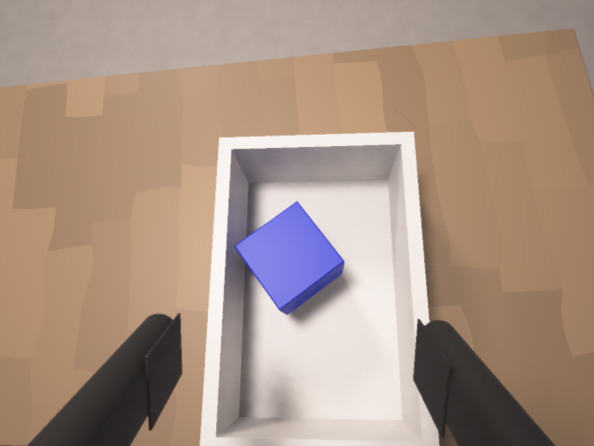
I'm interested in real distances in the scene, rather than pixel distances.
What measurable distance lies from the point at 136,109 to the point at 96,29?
4.484ft

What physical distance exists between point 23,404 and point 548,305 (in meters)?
0.31

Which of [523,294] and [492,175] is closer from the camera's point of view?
[523,294]

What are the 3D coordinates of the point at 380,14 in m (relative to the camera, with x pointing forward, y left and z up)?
(1.320, -0.272, 0.674)

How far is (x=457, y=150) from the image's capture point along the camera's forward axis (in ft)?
0.86

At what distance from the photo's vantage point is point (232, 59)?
1.31 meters

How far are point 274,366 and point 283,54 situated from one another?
124.1cm

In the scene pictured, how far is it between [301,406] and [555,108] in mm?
244

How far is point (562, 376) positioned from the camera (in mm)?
221

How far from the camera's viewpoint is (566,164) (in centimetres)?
25.3

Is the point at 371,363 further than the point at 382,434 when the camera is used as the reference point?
Yes

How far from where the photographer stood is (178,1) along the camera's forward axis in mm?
1395

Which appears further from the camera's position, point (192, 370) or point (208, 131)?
point (208, 131)

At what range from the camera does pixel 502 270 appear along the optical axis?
0.783ft

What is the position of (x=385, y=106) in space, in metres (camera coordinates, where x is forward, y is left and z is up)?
(0.274, -0.059, 0.078)

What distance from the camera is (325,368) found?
0.23 metres

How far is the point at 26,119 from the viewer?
11.48 inches
